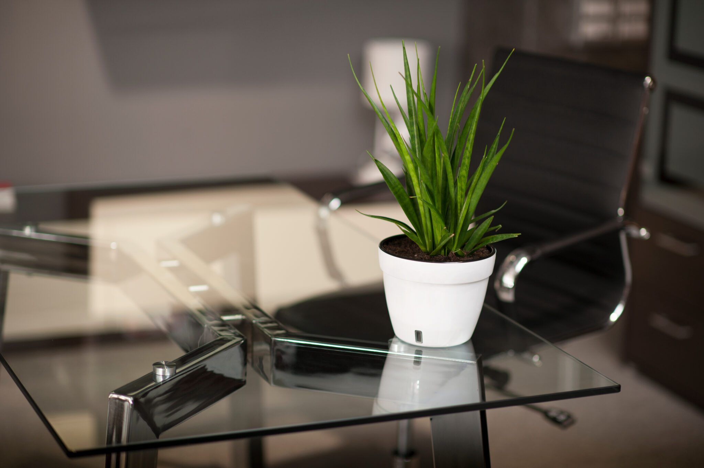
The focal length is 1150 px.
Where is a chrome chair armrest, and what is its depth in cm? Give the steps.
Pixel: (551, 247)
Edges: (495, 278), (630, 220)
Size in the image = √((630 - 495)² + (278 - 220)²) = 147 px
Real size ≈ 26.1 cm
Depth = focal length × real size / size in the image = 1150 × 26.1 / 147 = 204.2 cm
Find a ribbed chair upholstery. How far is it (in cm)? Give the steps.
Pixel: (564, 183)
Edges: (562, 60), (566, 337)
Size in the image = √((566 - 562)² + (337 - 60)²) = 277 px
Real size ≈ 57.1 cm
Depth = focal length × real size / size in the image = 1150 × 57.1 / 277 = 237.1 cm
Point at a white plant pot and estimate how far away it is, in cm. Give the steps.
Pixel: (433, 296)
Edges: (384, 292), (483, 300)
Size in the image = √((483 - 384)² + (300 - 292)²) = 99 px
Real size ≈ 14.0 cm
Depth = focal length × real size / size in the image = 1150 × 14.0 / 99 = 162.6 cm
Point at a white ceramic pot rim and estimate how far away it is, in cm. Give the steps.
Pixel: (435, 267)
Edges: (380, 263), (491, 272)
Size in the image = √((491 - 380)² + (272 - 263)²) = 111 px
Real size ≈ 15.6 cm
Depth = focal length × real size / size in the image = 1150 × 15.6 / 111 = 161.6 cm
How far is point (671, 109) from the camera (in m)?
3.138
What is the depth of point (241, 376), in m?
1.631
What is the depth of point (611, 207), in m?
2.295
